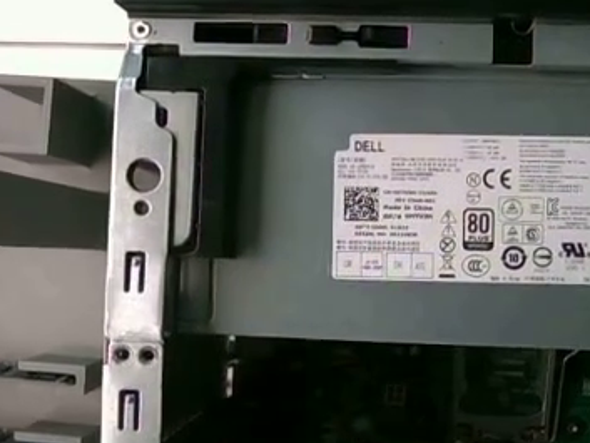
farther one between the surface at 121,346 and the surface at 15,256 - the surface at 15,256
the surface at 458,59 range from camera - 18 centimetres
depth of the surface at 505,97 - 19 centimetres
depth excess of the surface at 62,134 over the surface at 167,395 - 15 centimetres
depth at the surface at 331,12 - 19 centimetres
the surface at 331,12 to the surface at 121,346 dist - 11 centimetres
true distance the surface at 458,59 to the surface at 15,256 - 29 centimetres
